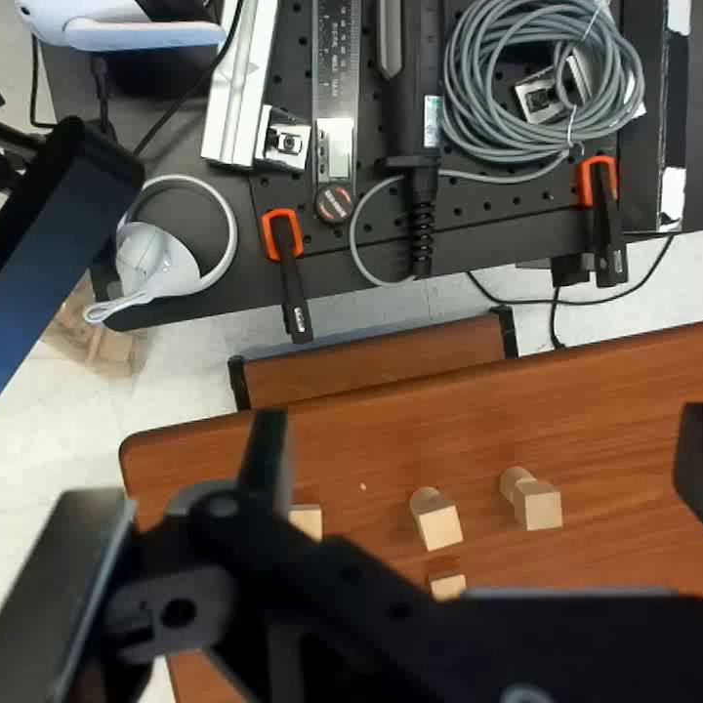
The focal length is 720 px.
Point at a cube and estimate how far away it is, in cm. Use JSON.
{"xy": [542, 509], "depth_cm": 56.9}
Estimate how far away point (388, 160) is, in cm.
55.8
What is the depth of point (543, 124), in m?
0.577
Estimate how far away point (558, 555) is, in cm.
64.2
